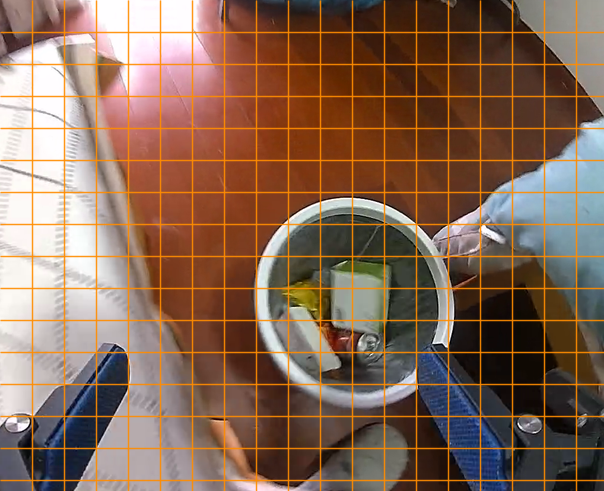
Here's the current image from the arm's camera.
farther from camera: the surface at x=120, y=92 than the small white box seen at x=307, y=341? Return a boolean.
True
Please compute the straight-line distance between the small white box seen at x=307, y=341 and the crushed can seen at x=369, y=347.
93 millimeters.
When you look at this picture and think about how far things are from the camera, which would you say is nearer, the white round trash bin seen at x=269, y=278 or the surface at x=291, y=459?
The white round trash bin seen at x=269, y=278.
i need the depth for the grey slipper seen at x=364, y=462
519 millimeters.
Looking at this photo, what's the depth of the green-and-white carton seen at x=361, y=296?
510 millimeters.
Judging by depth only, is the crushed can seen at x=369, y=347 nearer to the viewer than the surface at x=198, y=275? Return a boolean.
True
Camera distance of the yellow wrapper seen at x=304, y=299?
572 millimeters.
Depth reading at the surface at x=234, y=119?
796 millimeters.
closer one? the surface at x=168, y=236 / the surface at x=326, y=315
The surface at x=326, y=315.
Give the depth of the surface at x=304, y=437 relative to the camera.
588 millimeters.
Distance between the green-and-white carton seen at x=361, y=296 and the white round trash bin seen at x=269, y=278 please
168 millimeters.
